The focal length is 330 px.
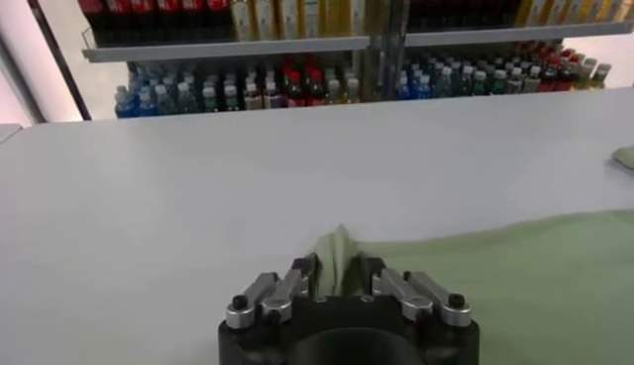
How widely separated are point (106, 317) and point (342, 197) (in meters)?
0.195

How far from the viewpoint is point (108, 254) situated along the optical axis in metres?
0.246

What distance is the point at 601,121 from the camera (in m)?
0.407

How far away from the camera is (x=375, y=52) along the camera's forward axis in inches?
40.78

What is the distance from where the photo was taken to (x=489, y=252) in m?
0.244

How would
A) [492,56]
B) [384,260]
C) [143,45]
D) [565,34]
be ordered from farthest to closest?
[492,56] > [565,34] > [143,45] > [384,260]

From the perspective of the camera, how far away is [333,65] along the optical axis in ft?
4.208

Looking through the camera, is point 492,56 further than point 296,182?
Yes

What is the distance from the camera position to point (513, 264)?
0.770 feet

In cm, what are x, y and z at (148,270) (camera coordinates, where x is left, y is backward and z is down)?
(12.2, -23.5, 5.9)

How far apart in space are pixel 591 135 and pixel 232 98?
98.1cm

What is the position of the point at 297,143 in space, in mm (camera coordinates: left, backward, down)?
(22, -370, -50)

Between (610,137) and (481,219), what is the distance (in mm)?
244

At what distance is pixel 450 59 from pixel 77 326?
137.7cm

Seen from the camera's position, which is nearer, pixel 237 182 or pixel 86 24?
pixel 237 182

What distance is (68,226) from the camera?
269 mm

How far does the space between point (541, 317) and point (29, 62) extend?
209.7 centimetres

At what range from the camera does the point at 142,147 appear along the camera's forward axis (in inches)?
14.46

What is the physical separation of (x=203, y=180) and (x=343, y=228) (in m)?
0.148

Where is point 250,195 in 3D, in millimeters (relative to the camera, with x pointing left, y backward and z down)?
(61, -299, 7)

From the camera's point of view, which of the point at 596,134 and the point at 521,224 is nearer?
the point at 521,224

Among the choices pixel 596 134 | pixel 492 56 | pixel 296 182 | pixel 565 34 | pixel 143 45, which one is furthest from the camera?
pixel 492 56

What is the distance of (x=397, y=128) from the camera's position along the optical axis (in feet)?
1.299
